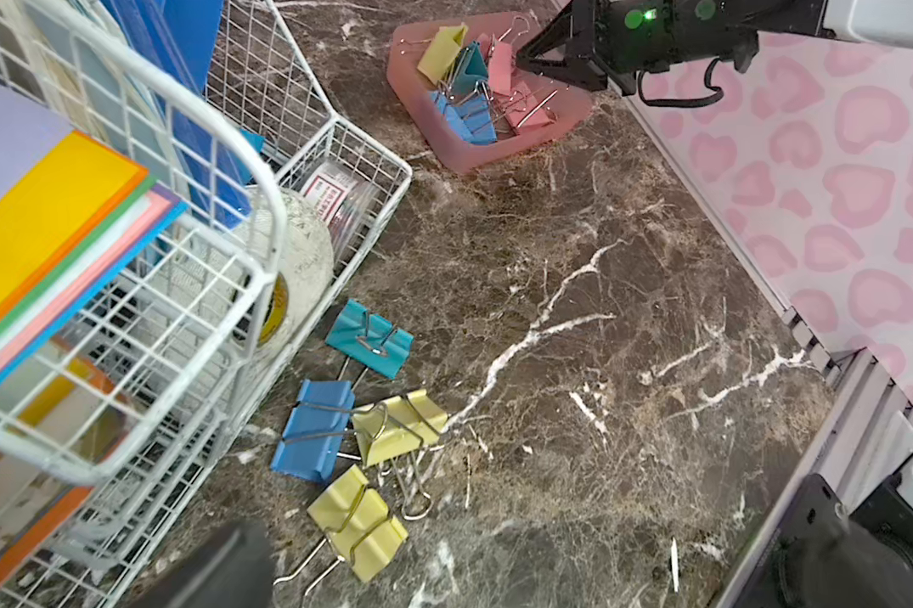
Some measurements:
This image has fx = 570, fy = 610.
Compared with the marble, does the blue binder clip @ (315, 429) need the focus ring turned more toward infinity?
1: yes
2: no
2
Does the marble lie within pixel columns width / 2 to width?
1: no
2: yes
2
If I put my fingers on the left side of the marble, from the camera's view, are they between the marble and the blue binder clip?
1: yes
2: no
1
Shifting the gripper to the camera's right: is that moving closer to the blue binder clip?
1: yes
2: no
2
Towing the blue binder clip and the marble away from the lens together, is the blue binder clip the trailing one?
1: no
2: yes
2
